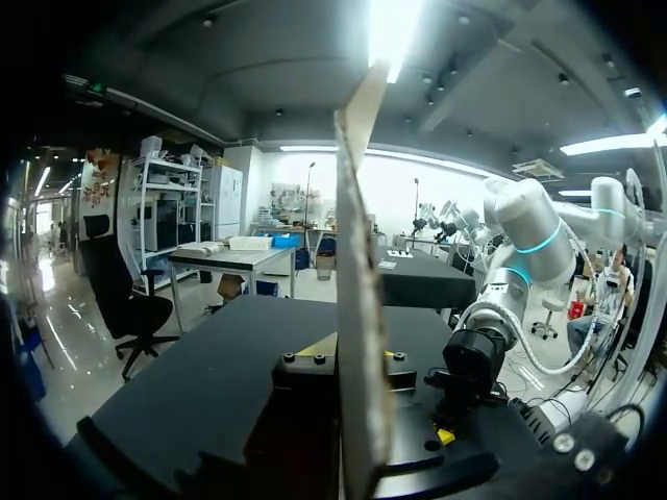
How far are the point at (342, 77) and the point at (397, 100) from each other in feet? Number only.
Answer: 3.6
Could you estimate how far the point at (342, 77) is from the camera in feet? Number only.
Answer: 8.1
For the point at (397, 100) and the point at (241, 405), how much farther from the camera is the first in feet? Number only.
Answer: 9.1
